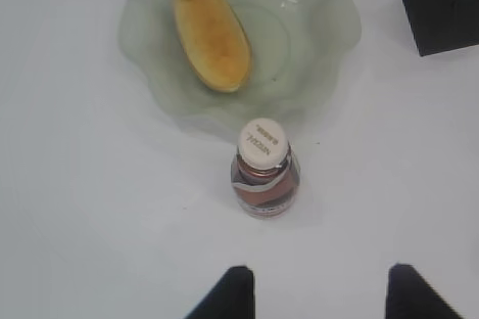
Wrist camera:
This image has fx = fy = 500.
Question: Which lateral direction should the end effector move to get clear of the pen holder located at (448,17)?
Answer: left

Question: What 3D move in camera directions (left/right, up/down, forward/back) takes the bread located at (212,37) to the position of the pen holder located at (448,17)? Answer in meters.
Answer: right: 0.211; up: 0.021; forward: 0.013

